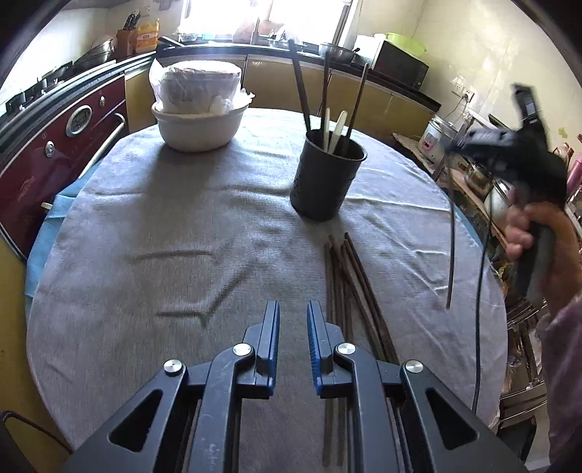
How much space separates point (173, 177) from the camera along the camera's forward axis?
29.6 centimetres

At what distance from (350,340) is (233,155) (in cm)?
34.0

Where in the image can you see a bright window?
[262,14]

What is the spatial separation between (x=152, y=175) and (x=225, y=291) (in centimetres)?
23.5

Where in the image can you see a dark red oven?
(54, 153)

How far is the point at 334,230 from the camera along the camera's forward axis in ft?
0.980

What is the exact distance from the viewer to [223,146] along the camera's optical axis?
37.3cm

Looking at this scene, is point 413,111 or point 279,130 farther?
point 413,111

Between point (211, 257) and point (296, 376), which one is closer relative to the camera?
point (296, 376)

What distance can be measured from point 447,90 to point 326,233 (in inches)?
62.83

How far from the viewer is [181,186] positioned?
0.287 metres

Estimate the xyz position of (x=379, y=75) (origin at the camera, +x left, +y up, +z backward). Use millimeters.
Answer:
(-562, 1101, -1002)

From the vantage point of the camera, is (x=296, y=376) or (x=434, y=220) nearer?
(x=296, y=376)

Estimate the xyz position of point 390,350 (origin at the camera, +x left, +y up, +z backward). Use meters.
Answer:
(-0.108, -0.109, -0.207)

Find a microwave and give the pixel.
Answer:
(400,67)

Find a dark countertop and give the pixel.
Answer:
(309, 57)

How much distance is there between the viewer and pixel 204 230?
0.251 m

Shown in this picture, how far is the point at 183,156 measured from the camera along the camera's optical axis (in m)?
0.333

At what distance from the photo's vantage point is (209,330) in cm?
18.6

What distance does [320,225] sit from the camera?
11.72 inches

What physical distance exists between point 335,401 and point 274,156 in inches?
15.06
